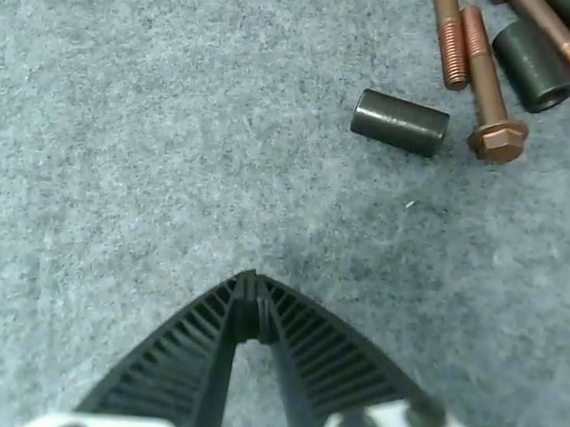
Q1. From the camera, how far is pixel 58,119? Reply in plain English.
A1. I'd estimate 0.199 m.

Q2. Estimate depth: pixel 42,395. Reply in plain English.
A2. About 0.159 m from the camera.

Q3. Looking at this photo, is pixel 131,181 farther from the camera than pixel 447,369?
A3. yes

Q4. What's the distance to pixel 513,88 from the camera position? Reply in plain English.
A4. 0.182 m.

